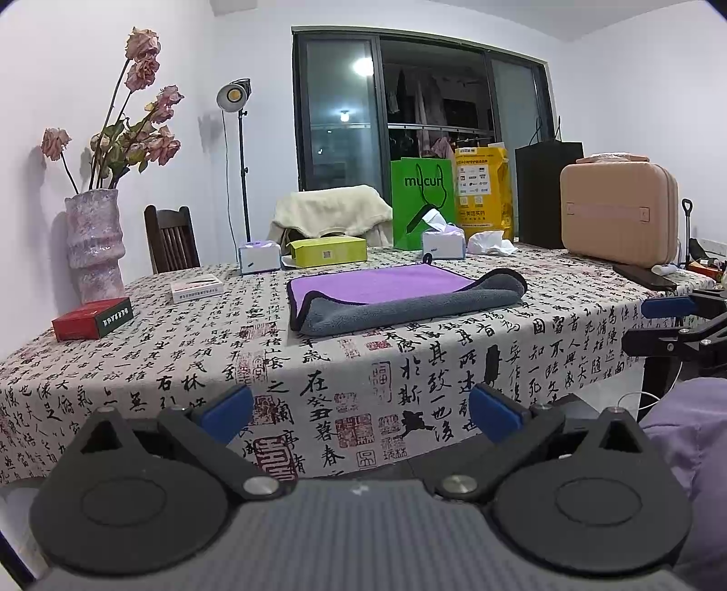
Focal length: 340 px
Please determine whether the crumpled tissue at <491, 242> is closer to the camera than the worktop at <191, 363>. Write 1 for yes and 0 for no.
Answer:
0
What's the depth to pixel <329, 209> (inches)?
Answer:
about 69.8 in
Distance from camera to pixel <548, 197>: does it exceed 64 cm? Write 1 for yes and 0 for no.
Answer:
1
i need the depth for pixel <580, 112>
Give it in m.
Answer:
about 2.527 m
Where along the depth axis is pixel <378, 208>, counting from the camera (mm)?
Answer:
about 1787 mm
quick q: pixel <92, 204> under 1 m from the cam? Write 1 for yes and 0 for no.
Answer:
1
